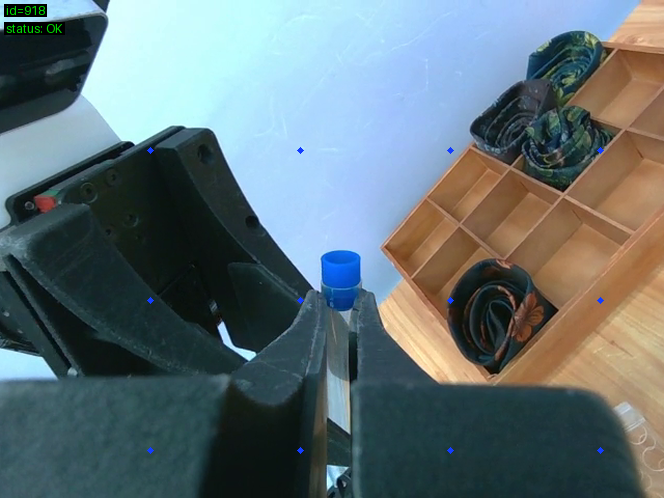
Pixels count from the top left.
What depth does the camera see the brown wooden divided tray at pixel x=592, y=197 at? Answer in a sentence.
It's roughly 0.420 m from the lens.
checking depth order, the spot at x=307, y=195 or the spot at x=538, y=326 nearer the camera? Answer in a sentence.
That's the spot at x=538, y=326.
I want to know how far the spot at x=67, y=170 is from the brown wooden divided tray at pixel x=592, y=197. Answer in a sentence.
That's roughly 0.437 m.
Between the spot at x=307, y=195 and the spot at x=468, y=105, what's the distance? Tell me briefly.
Around 0.239 m.
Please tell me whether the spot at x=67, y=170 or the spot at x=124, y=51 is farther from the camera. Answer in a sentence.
I think the spot at x=124, y=51.
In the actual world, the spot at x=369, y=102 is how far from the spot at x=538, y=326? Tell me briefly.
About 0.321 m.
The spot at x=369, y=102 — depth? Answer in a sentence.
The depth is 0.532 m.
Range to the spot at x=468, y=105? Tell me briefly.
0.566 m or so.
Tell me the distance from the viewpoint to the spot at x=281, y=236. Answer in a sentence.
It's 0.582 m away.
